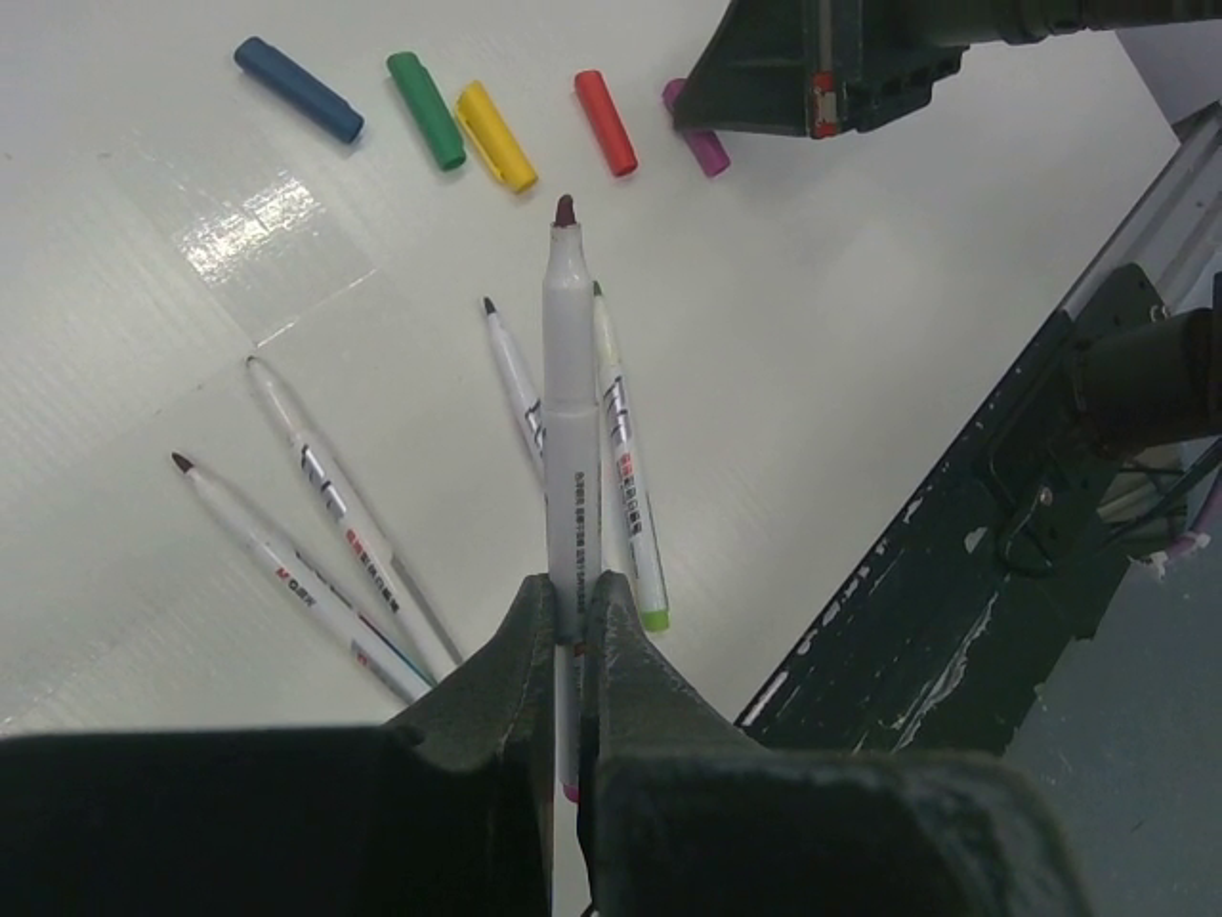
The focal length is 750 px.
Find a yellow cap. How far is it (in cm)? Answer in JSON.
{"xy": [478, 113], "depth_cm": 27.3}
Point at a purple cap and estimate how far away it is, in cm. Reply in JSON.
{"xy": [707, 148], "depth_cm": 32.0}
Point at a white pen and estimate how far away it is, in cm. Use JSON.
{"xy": [260, 539], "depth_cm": 22.2}
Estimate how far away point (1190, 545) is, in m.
0.420
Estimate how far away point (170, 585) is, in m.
0.215
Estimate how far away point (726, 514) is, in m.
0.302
